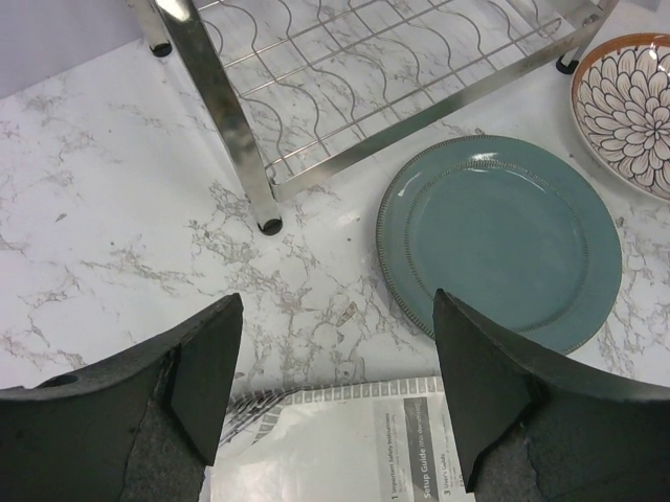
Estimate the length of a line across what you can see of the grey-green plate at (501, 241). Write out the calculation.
Actual size ≈ 22.1 cm
Edges: (377, 225), (621, 256)
Size in pixels = √((621 - 377)² + (256 - 225)²) = 246 px
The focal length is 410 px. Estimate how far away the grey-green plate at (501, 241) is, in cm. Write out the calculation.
Depth = focal length · actual size / size in pixels = 410 · 22.1 / 246 = 36.8 cm
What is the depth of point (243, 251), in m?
0.386
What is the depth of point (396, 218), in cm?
37.9
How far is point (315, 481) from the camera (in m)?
0.308
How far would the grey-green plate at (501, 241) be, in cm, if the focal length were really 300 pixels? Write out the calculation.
Depth = focal length · actual size / size in pixels = 300 · 22.1 / 246 = 27.0 cm
